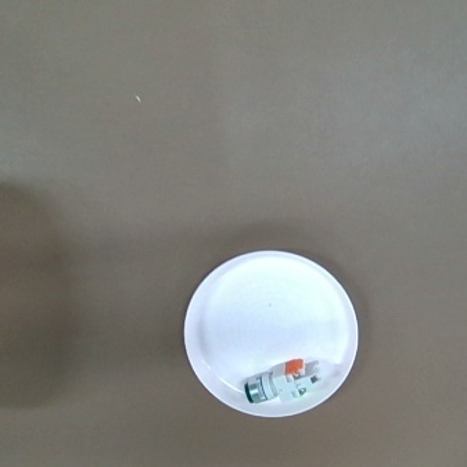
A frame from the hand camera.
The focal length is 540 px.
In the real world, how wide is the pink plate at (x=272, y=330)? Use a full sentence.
The physical width of the pink plate at (x=272, y=330) comes out to 18.5 centimetres.
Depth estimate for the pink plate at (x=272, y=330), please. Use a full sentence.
The distance from the camera to the pink plate at (x=272, y=330) is 57.9 centimetres.
